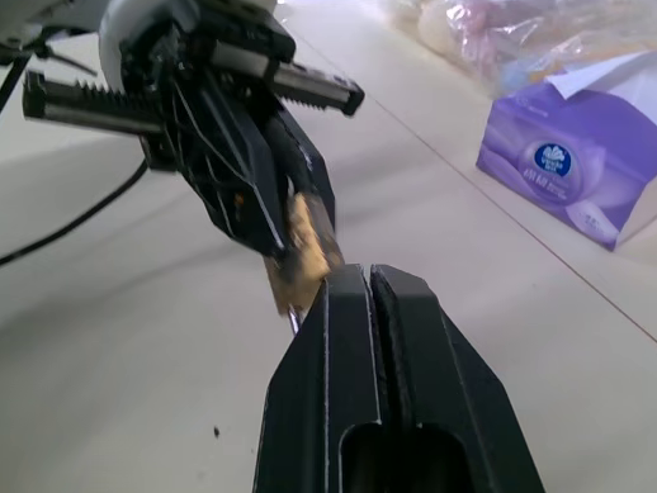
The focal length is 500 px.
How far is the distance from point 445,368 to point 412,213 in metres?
0.287

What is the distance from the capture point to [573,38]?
15.84 inches

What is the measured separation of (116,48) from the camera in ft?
0.544

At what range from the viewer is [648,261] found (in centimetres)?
30.9

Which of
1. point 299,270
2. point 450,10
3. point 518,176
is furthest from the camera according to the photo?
point 450,10

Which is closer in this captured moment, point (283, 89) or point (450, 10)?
point (283, 89)

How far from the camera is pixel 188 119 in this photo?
5.79 inches

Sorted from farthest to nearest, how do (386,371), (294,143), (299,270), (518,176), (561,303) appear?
(518,176)
(561,303)
(294,143)
(299,270)
(386,371)

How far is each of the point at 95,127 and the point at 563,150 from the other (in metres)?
0.278

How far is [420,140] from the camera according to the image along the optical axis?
1.337ft

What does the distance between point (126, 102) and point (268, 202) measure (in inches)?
2.66

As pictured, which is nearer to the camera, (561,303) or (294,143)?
(294,143)

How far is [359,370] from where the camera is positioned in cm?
6.5

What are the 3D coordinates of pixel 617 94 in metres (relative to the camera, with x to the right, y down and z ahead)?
(0.179, -0.095, 0.311)

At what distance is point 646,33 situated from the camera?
423 mm

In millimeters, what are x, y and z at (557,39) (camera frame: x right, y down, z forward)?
(196, -177, 429)

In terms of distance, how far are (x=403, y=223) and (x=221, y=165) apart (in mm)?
219

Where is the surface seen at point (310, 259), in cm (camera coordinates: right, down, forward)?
(-0.4, 0.3, 11.7)

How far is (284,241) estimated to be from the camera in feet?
0.401

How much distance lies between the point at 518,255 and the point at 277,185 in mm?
229

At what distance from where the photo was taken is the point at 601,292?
0.294 metres

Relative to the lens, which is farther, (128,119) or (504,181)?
(504,181)

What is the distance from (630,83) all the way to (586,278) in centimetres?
12.5
